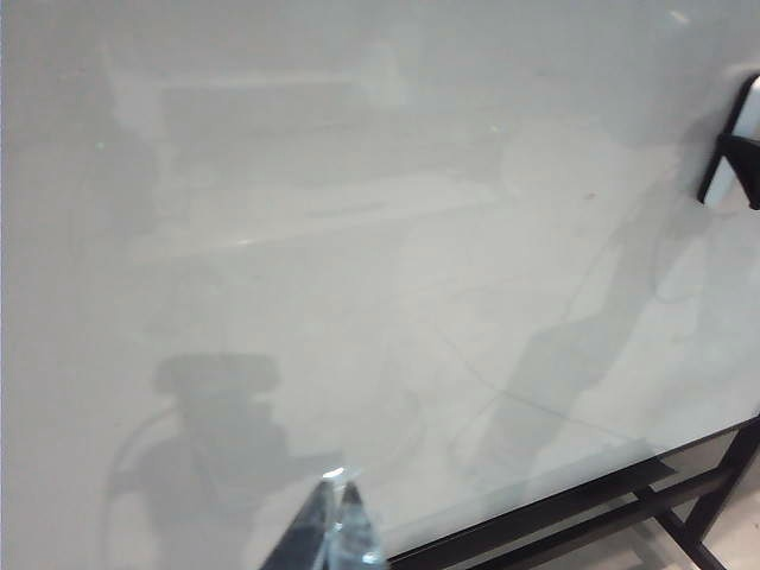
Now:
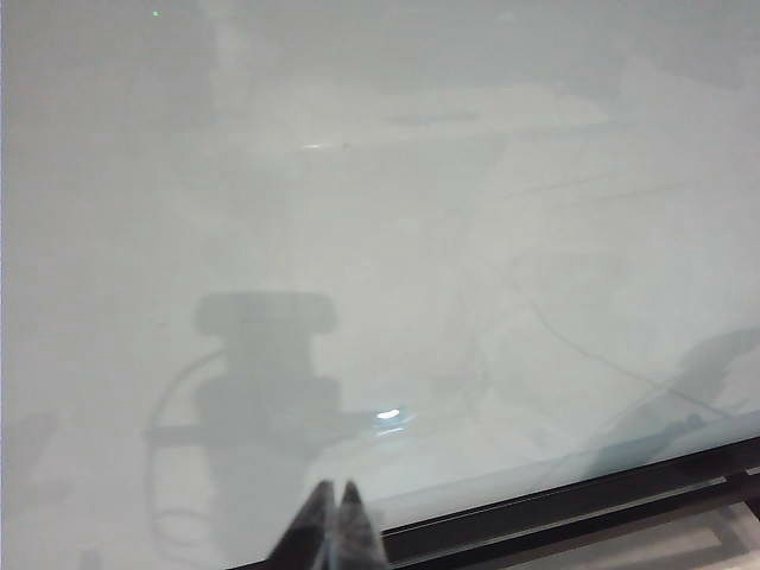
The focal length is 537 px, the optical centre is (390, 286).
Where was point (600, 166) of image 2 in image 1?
[466, 270]
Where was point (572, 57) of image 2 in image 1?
[432, 204]
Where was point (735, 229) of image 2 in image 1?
[580, 304]
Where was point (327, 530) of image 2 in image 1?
on the gripper
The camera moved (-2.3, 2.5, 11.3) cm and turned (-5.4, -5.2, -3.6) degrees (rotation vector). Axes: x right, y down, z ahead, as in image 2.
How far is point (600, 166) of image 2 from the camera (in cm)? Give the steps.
Same point in image 1: (466, 270)
Lens distortion: small
With the camera's turn undone = (466, 270) rotated by (5.4, 5.2, 3.6) degrees = (520, 225)
Disparity in x = 520 - 600 = -80 px
Pixels from centre = 520 - 390 = 130 px
Depth = (focal length × move right - pixels from centre × move ahead) / disparity = (537 × (-2.3) - 130 × 11.3) / (-80) = (-1235.1 - 1469) / (-80) = -2704.1 / (-80) = 33.8 cm
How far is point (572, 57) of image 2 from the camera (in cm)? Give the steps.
Same point in image 1: (432, 204)
Lens distortion: small
With the camera's turn undone = (432, 204) rotated by (5.4, 5.2, 3.6) degrees = (490, 154)
Disparity in y = 154 - 57 = 97 px
Pixels from centre = 154 - 286 = -132 px
Depth = (focal length × move down - pixels from centre × move ahead) / disparity = (537 × 2.5 - (-132) × 11.3) / 97 = (1342.5 - (-1491.6)) / 97 = 2834.1 / 97 = 29.2 cm
